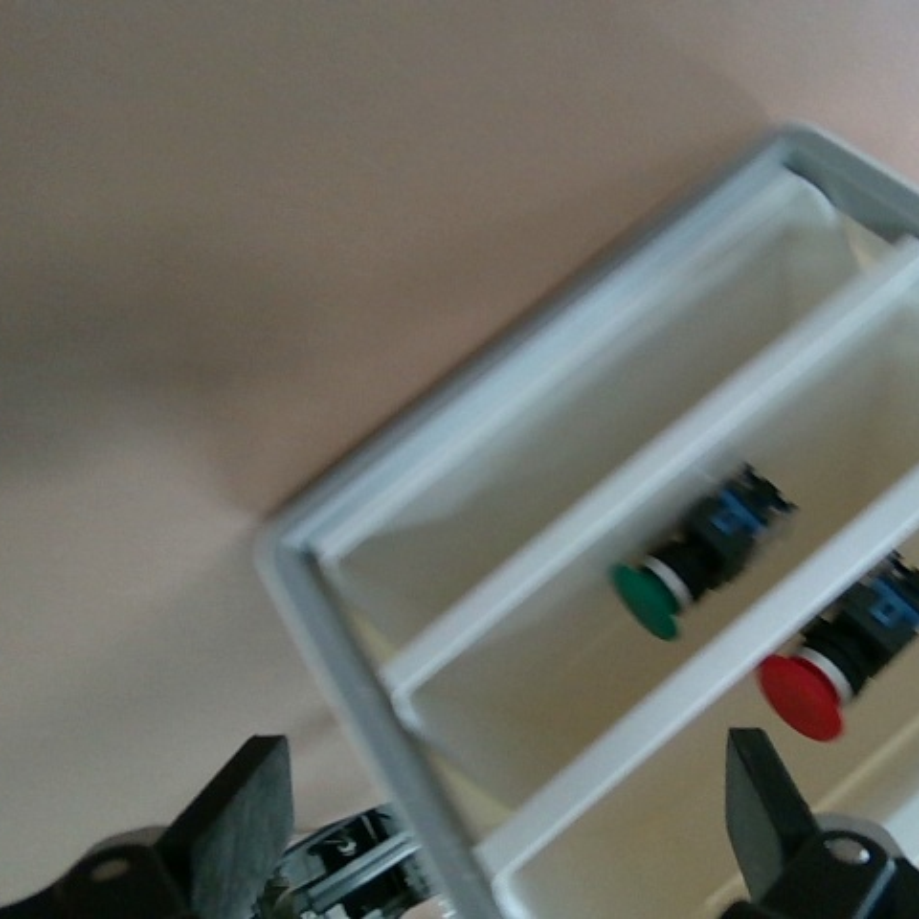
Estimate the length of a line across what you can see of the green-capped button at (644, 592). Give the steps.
Actual size ~ 3.7 cm
Edges: (622, 565), (677, 634)
Size in pixels = sqrt((677 - 622)**2 + (634 - 565)**2) = 88 px
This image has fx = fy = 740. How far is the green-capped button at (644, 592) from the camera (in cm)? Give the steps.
Distance = focal length * actual size / size in pixels = 740 * 3.7 / 88 = 31.1 cm
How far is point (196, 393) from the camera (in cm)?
23.7
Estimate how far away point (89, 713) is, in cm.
32.4
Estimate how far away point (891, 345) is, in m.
0.296
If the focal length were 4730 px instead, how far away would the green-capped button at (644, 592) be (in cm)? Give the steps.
Distance = focal length * actual size / size in pixels = 4730 * 3.7 / 88 = 198.9 cm
